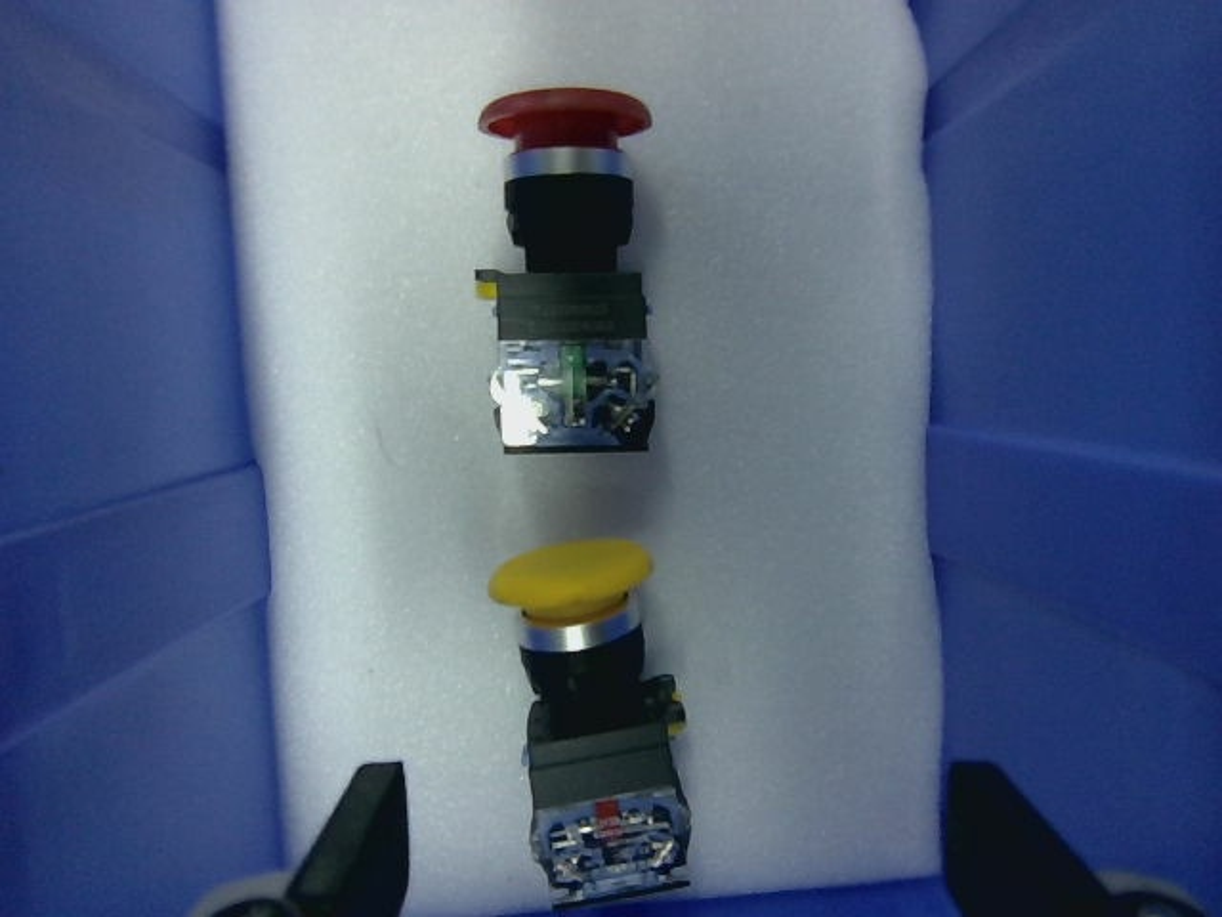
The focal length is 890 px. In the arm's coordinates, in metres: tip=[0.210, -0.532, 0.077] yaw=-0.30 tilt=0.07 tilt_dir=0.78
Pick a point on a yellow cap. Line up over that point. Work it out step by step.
Yellow cap: at (566, 583)
Where the gripper would land: (662, 692)
Offset right in the picture ≈ -0.022 m
Offset up in the picture ≈ 0.029 m
Picture right, in the arm's axes = (cos(yaw), sin(yaw)) = (cos(-0.30), sin(-0.30)) = (0.955, -0.296)
Picture up, in the arm's axes = (-sin(yaw), cos(yaw)) = (0.296, 0.955)
Move = offset right × picture right + offset up × picture up = -0.022 × (0.955, -0.296) + 0.029 × (0.296, 0.955) = (-0.012, 0.034) m
Target = tip + move = (0.210, -0.532) + (-0.012, 0.034) = (0.198, -0.498) m
Length of the move = √((-0.012)² + 0.034²) = 0.036 m
Lined up before the move (within 0.02 m)? 0.036 ≥ 0.02, so no
